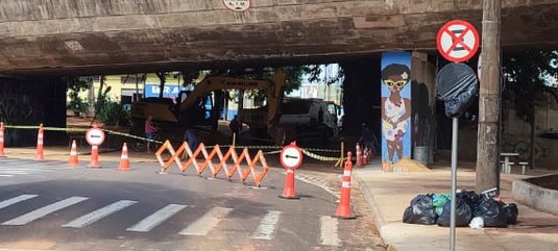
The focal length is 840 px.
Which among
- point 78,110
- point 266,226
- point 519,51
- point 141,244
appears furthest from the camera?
point 78,110

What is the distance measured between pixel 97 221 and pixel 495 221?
628 centimetres

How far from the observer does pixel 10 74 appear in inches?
1398

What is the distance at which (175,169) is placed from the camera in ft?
79.3

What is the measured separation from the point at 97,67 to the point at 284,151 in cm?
1717

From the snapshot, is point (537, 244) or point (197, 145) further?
point (197, 145)

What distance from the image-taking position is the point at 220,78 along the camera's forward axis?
35.8m

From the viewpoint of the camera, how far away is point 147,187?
18136mm

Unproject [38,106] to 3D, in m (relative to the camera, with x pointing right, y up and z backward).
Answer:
(-11.29, 0.88, -39.50)

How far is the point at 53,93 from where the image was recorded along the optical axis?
135ft

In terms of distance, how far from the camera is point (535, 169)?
3055 cm

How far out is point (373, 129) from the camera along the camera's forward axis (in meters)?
38.0

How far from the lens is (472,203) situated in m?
13.5

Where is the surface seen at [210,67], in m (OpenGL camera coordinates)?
(-2.84, 2.41, -34.74)

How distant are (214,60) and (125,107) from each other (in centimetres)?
2495

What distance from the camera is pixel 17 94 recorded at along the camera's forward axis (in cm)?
3738

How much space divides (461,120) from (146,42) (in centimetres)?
1411

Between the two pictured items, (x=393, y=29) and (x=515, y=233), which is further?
(x=393, y=29)

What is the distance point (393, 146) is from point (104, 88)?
51.5 metres

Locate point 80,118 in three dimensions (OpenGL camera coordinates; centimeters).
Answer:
(-1581, 58, -6720)

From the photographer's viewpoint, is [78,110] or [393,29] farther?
[78,110]

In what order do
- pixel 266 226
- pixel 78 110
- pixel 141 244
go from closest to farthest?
pixel 141 244 < pixel 266 226 < pixel 78 110

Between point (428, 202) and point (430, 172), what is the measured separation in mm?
12366
